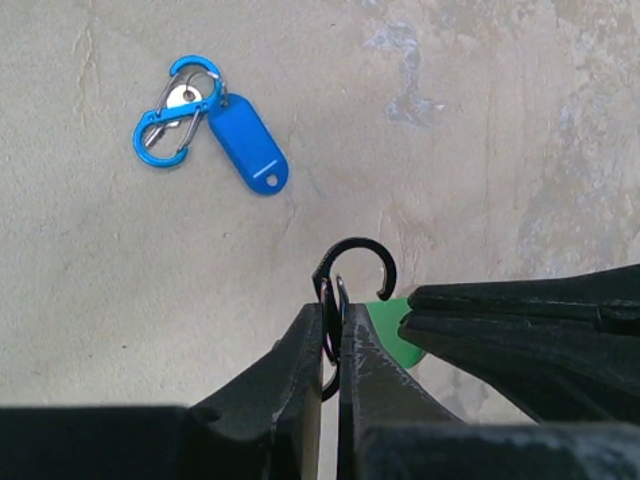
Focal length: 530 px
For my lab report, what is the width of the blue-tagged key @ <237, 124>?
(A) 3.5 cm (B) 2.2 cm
(B) 2.2 cm
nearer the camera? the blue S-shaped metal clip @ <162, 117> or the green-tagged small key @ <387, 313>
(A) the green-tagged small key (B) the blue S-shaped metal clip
(A) the green-tagged small key
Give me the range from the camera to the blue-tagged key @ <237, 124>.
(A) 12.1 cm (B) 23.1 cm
(B) 23.1 cm
